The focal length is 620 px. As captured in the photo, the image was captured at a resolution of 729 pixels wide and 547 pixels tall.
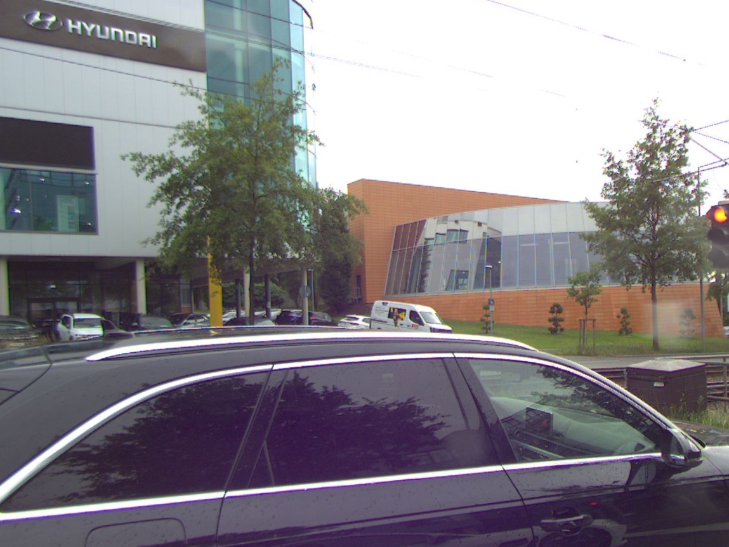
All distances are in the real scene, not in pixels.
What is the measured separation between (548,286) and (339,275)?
20.6 metres

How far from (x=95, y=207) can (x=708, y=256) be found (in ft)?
100

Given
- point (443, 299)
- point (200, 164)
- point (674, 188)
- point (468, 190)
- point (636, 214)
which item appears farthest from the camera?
point (468, 190)

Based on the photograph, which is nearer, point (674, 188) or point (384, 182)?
point (674, 188)

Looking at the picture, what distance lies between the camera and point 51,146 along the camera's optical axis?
3179 cm

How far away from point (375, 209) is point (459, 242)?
922cm

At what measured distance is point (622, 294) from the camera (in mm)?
51201

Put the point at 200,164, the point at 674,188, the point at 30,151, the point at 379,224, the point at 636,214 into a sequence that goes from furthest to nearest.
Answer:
the point at 379,224 > the point at 674,188 > the point at 636,214 > the point at 30,151 > the point at 200,164

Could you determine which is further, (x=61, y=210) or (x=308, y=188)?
(x=61, y=210)

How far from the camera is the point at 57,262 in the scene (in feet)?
132

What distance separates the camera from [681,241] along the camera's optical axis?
112 feet

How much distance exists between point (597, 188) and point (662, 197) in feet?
15.1

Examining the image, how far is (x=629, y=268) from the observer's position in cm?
3536

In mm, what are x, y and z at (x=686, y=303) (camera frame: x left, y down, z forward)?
(-28209, 2434, 52354)

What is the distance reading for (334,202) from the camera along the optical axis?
2659 cm

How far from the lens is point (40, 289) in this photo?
130 ft

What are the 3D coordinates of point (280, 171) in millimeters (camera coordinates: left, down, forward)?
(3065, -3636, 23966)

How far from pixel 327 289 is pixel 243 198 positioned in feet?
125

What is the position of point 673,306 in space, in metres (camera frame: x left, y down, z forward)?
(-26.70, 2.74, 51.72)

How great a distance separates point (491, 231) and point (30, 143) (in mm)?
36154

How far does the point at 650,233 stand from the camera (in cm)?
3619

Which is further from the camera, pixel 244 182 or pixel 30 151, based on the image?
pixel 30 151

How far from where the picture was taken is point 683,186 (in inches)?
1451
